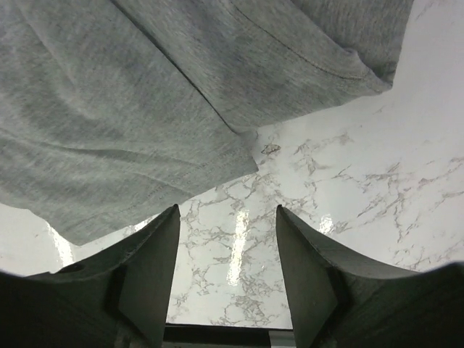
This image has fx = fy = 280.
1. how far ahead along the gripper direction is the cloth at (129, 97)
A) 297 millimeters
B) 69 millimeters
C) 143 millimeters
B) 69 millimeters
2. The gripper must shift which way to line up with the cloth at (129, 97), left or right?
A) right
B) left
B) left
